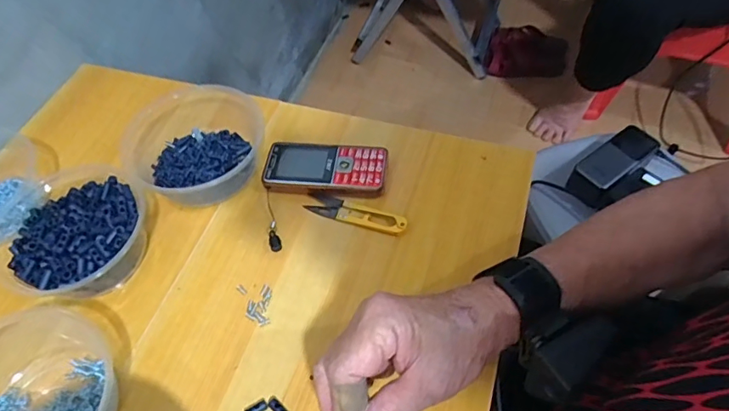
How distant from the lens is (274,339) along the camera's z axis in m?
0.420

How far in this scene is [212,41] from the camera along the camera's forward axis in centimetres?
93.5

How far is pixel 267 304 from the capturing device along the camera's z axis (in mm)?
439

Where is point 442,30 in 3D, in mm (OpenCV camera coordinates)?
(233, -528, 1489)

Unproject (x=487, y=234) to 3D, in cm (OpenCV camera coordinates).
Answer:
(11.7, 2.8, 47.2)

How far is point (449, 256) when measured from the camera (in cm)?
46.1

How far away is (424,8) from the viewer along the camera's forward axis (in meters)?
1.501

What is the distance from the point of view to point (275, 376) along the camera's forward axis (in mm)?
403

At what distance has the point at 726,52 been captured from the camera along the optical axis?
0.974 metres

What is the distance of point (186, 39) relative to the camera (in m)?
0.859

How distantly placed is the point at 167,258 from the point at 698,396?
433 millimetres

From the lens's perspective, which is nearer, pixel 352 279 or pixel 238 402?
pixel 238 402

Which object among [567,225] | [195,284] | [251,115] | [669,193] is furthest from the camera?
[567,225]

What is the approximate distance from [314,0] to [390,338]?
1.242 meters

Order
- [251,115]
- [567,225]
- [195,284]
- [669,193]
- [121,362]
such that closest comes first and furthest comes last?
1. [669,193]
2. [121,362]
3. [195,284]
4. [251,115]
5. [567,225]

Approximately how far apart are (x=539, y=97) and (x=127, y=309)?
1.200 meters

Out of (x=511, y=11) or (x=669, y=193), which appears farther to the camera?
(x=511, y=11)

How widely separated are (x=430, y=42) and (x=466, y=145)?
39.92 inches

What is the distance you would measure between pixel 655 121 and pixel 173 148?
113.4 cm

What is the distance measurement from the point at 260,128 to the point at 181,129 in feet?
0.324

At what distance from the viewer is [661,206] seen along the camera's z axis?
35.5cm

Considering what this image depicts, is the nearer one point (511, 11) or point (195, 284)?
point (195, 284)

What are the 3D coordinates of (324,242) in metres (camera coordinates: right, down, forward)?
(-0.039, 0.036, 0.476)
